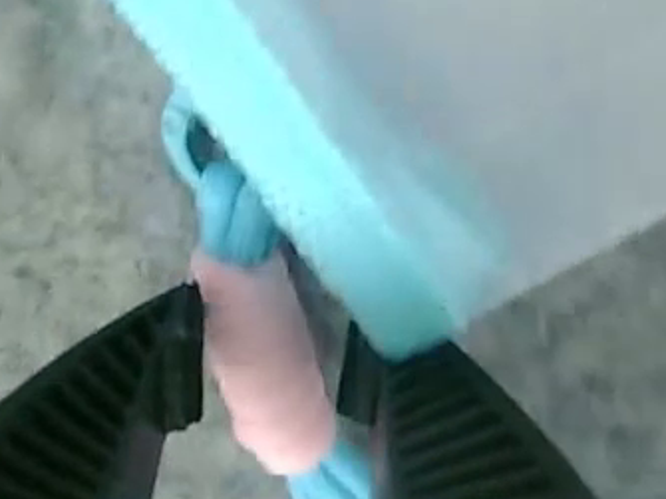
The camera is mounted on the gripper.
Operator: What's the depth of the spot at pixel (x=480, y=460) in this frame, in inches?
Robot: It's 4 inches away.
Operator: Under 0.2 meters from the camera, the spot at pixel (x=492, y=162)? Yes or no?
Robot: Yes
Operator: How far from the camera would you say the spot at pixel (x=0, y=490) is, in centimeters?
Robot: About 9 centimeters from the camera.
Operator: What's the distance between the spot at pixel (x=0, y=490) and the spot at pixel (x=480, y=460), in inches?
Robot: About 2 inches, straight-line.
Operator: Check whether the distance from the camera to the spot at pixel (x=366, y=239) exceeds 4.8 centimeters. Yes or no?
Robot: Yes
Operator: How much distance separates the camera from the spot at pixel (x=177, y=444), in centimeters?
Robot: It's roughly 15 centimeters from the lens.
